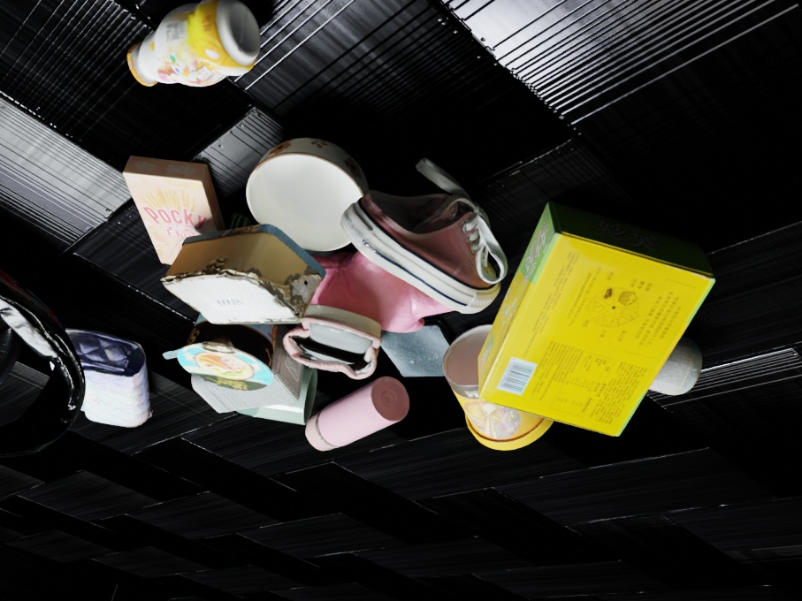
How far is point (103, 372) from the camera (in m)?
1.183
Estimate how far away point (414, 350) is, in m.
1.021
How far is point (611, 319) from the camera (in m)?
0.765
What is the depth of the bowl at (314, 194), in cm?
75.4
